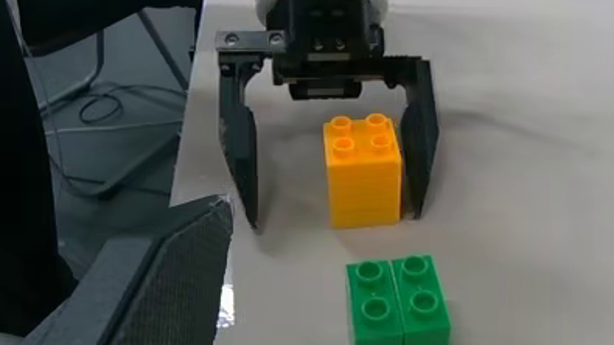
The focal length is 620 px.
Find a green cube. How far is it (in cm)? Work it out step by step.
Position in the image: (394, 322)
Opposite edges: (353, 332), (450, 324)
Size in pixels = sqrt((450 - 353)^2 + (332 - 324)^2) = 97 px
Actual size ≈ 2.9 cm
Depth = focal length * actual size / size in pixels = 620 * 2.9 / 97 = 18.5 cm
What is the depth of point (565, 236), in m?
0.265
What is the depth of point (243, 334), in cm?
22.6
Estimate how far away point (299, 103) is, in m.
0.344
